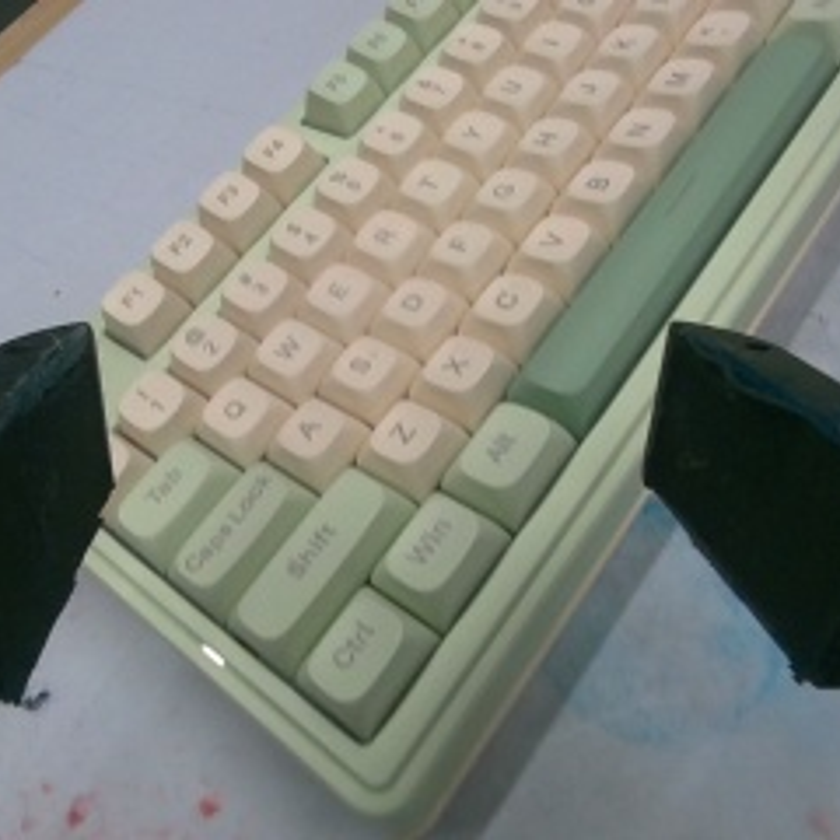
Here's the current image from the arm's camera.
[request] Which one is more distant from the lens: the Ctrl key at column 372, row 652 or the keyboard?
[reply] keyboard
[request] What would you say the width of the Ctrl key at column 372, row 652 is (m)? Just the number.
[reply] 0.017
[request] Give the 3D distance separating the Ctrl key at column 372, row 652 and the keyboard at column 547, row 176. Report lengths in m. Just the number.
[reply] 0.120
